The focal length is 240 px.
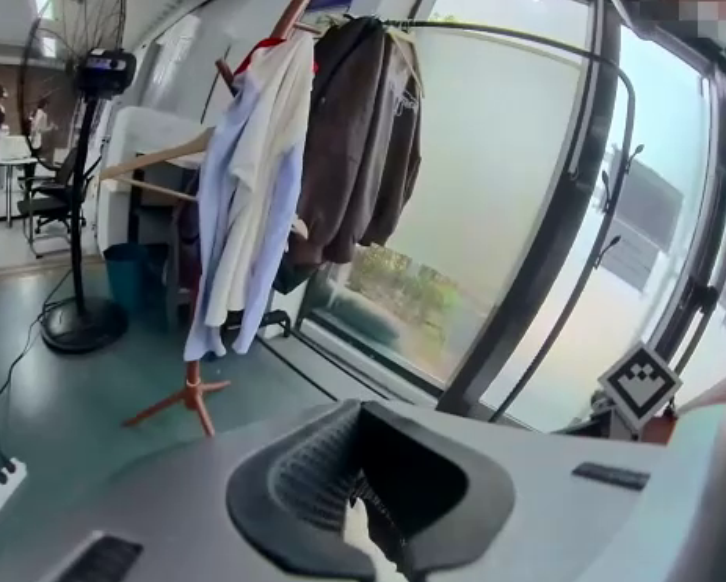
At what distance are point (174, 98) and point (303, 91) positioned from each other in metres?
1.536

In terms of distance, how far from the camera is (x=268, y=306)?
1088 millimetres

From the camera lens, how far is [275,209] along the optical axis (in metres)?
0.379

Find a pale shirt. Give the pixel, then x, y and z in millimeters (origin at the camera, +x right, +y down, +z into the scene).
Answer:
(246,187), at (-187, -167, 341)

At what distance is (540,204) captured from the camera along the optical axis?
2.790 ft

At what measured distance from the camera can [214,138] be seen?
0.976ft

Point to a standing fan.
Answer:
(80, 94)

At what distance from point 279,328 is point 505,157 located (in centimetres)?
140.3

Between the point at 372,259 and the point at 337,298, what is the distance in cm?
33.2

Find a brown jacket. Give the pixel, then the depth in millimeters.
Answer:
(363,140), 540 millimeters

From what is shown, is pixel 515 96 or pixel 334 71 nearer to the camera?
pixel 334 71

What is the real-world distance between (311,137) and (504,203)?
856 millimetres

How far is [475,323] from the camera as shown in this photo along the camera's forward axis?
3.554 ft

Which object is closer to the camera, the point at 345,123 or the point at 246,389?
the point at 345,123

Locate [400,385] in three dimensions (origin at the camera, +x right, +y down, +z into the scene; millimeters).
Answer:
(195, 488, 1173)

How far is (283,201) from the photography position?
374mm

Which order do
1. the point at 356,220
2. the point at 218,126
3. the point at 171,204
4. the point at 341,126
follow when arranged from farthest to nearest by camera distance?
the point at 171,204
the point at 356,220
the point at 341,126
the point at 218,126

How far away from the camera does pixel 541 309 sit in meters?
0.907

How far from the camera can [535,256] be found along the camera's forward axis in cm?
85.3

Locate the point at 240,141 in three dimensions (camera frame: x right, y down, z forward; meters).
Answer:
(-0.196, -0.240, 0.316)
